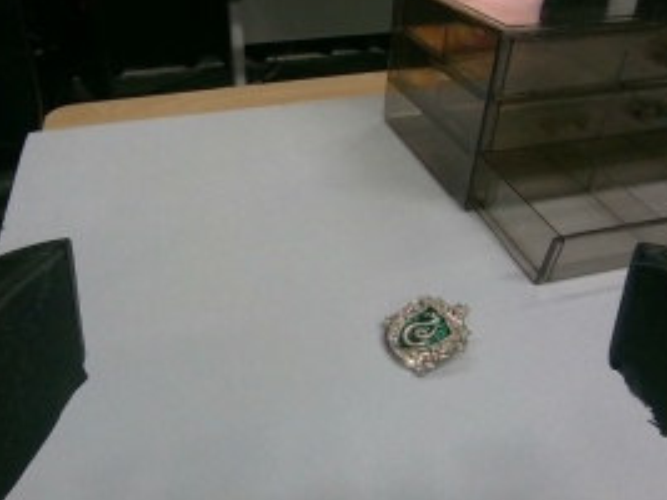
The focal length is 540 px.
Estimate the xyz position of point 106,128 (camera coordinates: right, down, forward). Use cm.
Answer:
(-17.7, -9.4, 40.8)

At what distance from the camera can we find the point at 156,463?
0.199 meters

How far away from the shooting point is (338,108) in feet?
1.454

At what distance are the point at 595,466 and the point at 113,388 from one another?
0.190 metres

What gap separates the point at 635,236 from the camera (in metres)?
0.279

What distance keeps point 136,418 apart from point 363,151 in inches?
9.58

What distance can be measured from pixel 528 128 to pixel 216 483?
24.2cm

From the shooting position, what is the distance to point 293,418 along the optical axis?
0.216m

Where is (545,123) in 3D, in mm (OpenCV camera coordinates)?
(118, -71, 310)

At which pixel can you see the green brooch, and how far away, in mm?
(428, 331), 242 mm

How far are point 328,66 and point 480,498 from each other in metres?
1.970

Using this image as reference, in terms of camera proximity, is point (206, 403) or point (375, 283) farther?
point (375, 283)

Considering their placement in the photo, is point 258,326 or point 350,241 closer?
point 258,326

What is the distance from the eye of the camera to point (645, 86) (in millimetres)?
315

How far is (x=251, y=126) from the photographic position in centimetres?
41.7

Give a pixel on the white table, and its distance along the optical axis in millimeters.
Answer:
(241,213), 326 millimeters

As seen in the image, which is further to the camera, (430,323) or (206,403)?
(430,323)

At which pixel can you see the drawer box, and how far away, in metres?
(628,101), 0.318 metres

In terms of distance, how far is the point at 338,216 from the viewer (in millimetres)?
325

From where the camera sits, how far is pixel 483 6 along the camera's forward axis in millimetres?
305
